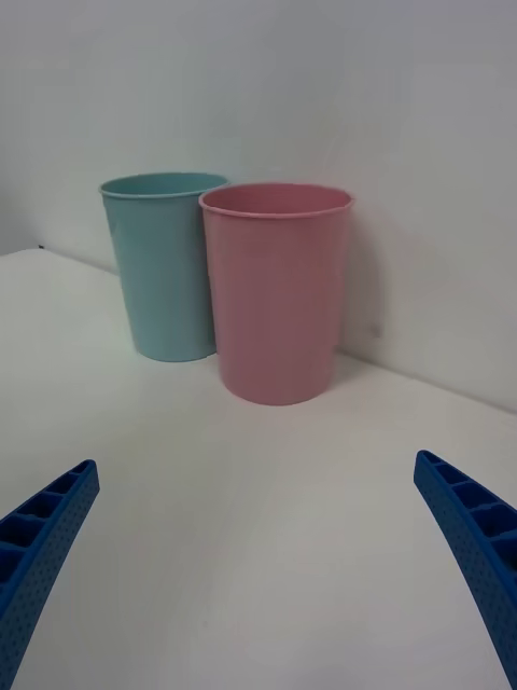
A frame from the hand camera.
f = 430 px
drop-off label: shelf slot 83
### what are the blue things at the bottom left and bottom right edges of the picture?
they're the two fingers of the gripper.

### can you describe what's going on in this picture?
two open-topped plastic containers, one teal and one pink, stand next to each other on a white surface near a pale wall. the blue fingers of a gripper reach in from the lower left and lower right. there's nothing between the fingers.

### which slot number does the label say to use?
slot 83

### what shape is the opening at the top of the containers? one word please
round

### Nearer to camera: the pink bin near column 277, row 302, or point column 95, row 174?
the pink bin near column 277, row 302

